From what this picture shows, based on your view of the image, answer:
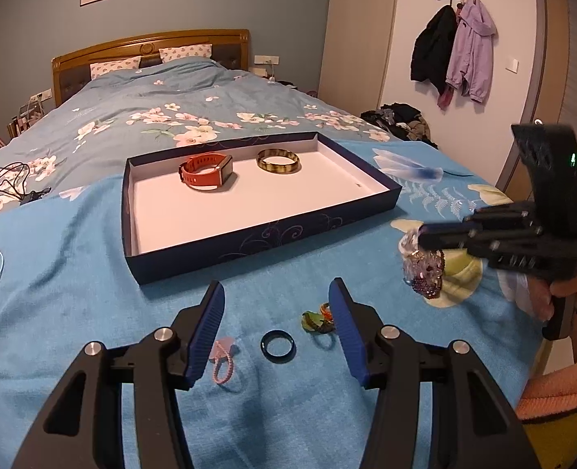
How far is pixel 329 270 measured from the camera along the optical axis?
0.215 meters

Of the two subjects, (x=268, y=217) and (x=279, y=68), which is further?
(x=279, y=68)

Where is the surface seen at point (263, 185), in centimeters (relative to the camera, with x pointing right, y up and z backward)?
(-3.1, 6.1, -30.4)

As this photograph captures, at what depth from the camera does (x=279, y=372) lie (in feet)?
0.470

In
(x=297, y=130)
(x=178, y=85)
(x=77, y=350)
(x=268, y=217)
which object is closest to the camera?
(x=77, y=350)

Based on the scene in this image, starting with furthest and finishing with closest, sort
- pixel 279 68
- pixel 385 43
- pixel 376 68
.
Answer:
pixel 279 68 > pixel 376 68 > pixel 385 43

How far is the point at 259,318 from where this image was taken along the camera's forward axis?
172 mm

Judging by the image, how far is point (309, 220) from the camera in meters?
0.226

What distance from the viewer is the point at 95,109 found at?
0.706m

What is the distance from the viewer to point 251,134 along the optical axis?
0.621m

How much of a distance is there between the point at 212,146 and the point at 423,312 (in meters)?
0.320

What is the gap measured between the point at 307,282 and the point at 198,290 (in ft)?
0.283

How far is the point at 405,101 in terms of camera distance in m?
1.610

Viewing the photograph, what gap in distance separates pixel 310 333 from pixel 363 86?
7.673 feet

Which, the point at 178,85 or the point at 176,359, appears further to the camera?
the point at 178,85

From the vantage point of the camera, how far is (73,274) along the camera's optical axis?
0.530ft

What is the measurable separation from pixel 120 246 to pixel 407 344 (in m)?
0.235

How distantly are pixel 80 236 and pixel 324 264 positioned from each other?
0.813 ft

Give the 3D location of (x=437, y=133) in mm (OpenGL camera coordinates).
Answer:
(1078, 699, -1472)

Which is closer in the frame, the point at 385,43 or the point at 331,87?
the point at 385,43

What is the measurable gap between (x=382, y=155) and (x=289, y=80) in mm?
2365

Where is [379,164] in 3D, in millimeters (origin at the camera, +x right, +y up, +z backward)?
(157, 119, -402)

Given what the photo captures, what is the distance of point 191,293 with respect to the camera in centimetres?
17.9
